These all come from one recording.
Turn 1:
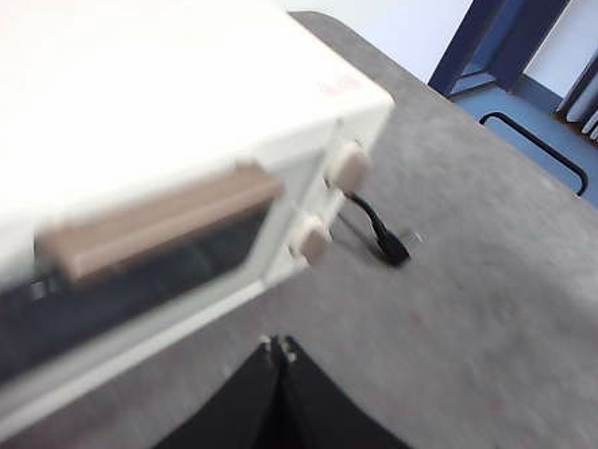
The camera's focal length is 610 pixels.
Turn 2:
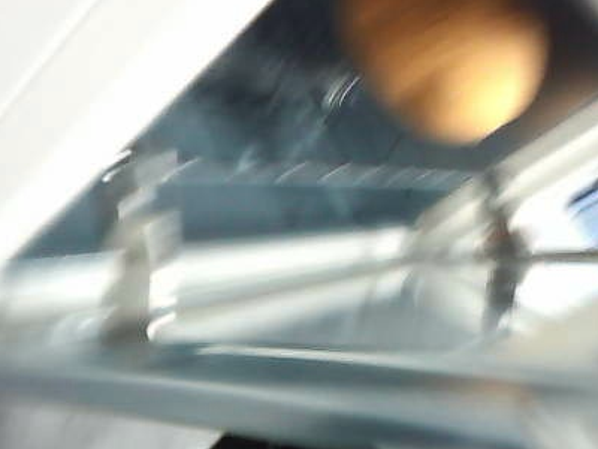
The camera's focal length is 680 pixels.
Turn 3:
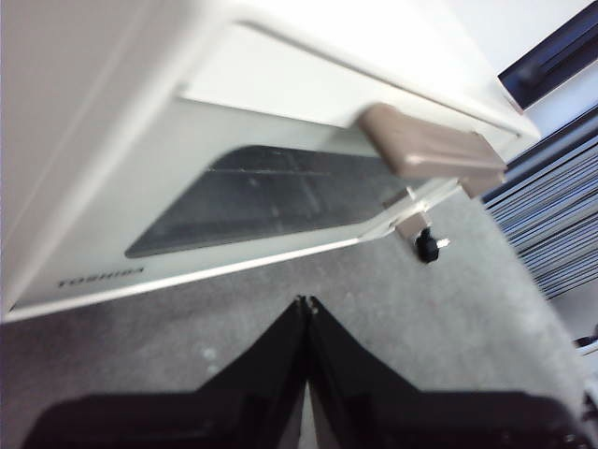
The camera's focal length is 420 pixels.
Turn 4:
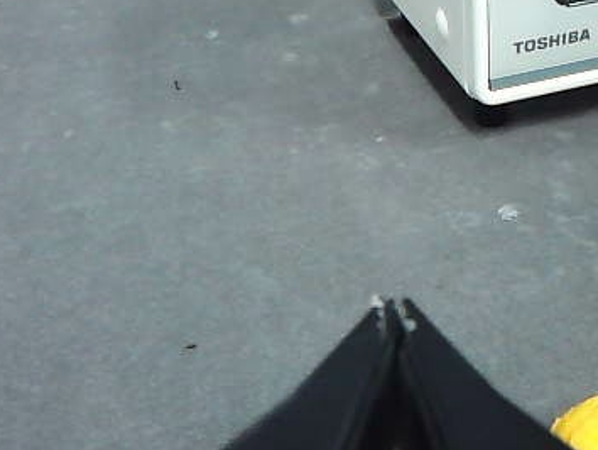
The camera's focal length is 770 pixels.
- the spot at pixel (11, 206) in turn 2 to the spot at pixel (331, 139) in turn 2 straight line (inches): 11.7
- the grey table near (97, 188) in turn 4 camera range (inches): 16.5
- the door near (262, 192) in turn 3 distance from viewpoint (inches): 7.7
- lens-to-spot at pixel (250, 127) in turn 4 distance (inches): 17.8
